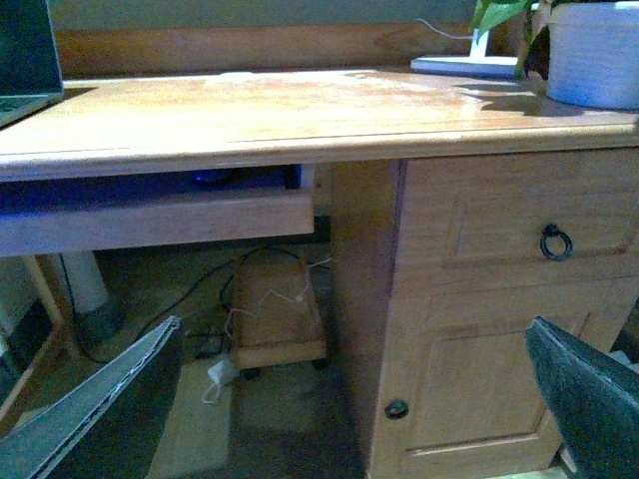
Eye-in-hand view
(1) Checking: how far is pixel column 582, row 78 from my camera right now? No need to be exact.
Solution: Roughly 50 cm
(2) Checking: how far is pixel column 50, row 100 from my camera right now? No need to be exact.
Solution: Roughly 56 cm
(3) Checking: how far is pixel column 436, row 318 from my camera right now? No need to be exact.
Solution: Roughly 56 cm
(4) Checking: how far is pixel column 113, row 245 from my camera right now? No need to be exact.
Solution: Roughly 42 cm
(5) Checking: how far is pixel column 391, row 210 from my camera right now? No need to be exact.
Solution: Roughly 48 cm
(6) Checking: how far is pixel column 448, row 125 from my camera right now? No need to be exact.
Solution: Roughly 43 cm
